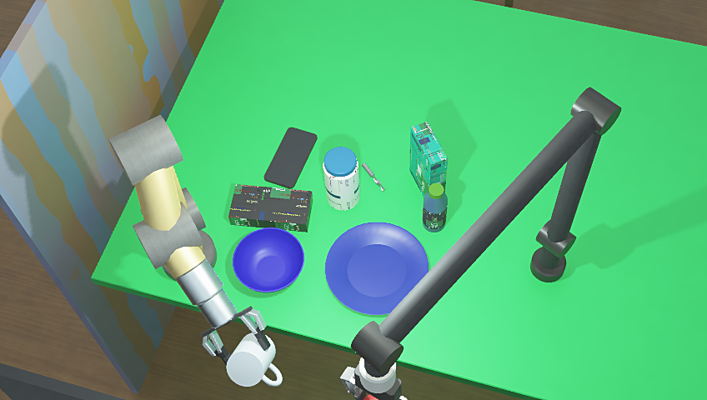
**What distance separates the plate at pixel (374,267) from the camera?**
Approximately 6.5 feet

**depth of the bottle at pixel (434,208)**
Approximately 6.3 feet

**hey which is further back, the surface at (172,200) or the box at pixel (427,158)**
The box at pixel (427,158)

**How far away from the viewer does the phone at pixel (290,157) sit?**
Approximately 6.9 feet

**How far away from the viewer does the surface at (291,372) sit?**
Approximately 8.8 feet

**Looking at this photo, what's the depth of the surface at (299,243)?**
Approximately 6.4 feet

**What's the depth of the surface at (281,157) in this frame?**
Approximately 7.0 feet

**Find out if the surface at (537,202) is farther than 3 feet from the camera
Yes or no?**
Yes

